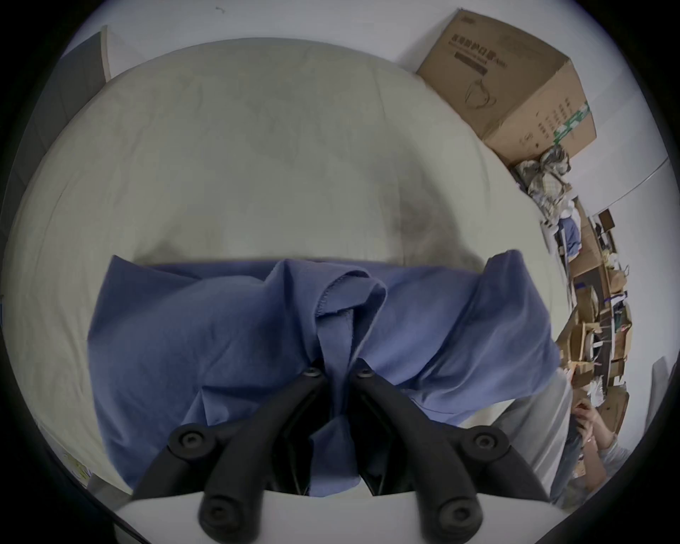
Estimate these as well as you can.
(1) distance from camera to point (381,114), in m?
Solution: 0.259 metres
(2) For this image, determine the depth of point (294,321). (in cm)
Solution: 11.4 centimetres
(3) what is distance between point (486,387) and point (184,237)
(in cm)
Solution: 26.1 centimetres
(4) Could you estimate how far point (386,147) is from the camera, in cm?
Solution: 22.5 centimetres
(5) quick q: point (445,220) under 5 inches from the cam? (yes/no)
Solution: no
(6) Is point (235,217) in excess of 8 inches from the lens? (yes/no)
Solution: no
